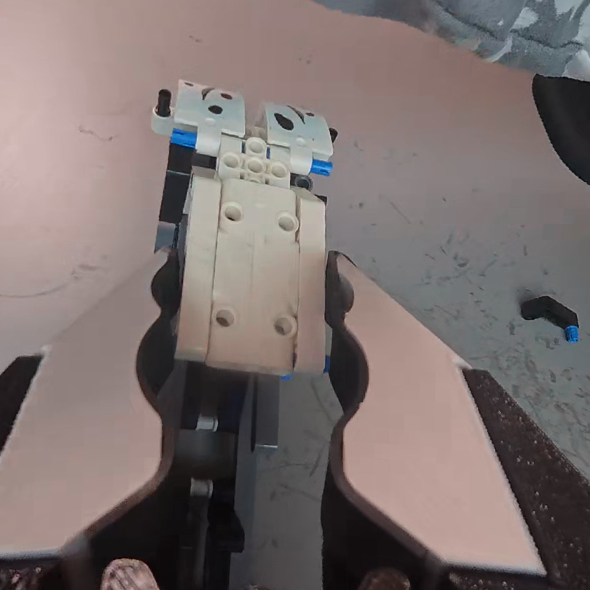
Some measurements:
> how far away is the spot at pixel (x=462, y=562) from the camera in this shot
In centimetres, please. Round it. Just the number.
6
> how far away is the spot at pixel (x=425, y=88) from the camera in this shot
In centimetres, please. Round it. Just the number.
35
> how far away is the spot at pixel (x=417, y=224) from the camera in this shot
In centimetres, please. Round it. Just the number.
29
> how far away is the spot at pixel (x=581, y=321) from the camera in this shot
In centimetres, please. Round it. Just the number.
30
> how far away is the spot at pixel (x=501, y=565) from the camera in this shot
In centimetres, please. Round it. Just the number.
6
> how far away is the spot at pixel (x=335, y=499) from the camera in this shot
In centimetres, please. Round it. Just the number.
7
